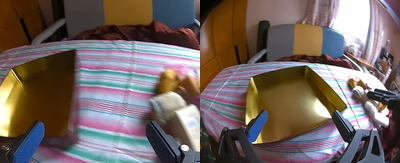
depth order the maroon cloth near column 137, row 30 vs the table near column 113, row 88 - farther: maroon cloth
the maroon cloth near column 137, row 30 to the chair near column 128, row 0 straight line (inches): 10.9
measured depth of the chair near column 128, row 0 (inches): 30.6
distant one of point column 17, row 23, point column 119, row 124: point column 17, row 23
